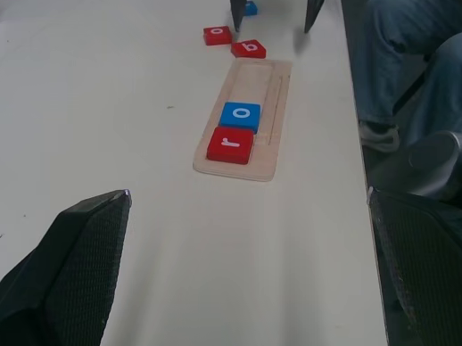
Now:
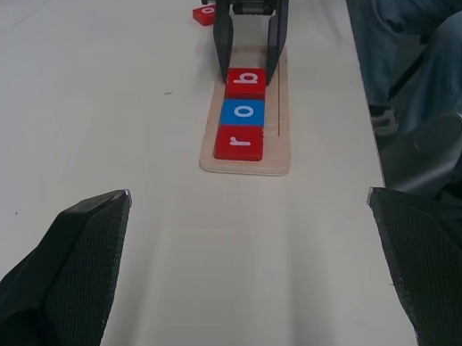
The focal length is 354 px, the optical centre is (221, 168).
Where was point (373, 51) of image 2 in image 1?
[376, 69]
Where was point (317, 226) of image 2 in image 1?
[300, 233]
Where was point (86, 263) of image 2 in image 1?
on the gripper
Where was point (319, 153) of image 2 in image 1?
[307, 165]
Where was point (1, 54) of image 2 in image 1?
[14, 65]
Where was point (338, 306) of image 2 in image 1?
[315, 306]
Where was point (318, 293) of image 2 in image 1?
[297, 294]
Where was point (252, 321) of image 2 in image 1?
[234, 317]
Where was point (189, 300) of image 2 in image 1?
[176, 297]
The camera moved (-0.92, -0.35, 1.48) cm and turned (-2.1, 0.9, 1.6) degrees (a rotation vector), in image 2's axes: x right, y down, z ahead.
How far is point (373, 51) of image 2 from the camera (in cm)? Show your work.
In image 1: (376, 69)
Lens distortion: small
Without the rotation = (376, 69) rotated by (2.1, -0.9, -1.6) degrees = (368, 51)
Shift in x = 368 - 373 = -5 px, too small to triangulate
Estimated depth ~ 97.3 cm
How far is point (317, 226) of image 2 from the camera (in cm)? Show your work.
In image 1: (300, 233)
Lens distortion: small
Without the rotation = (300, 233) rotated by (2.1, -0.9, -1.6) degrees = (295, 217)
Shift in x = 295 - 317 = -22 px
Pixels from centre = 295 - 221 = 74 px
Depth = (focal length * move right - pixels from centre * move ahead) / shift = (354 * (-0.92) - 74 * 1.48) / (-22) = (-325.68 - 109.52) / (-22) = -435.2 / (-22) = 19.8 cm
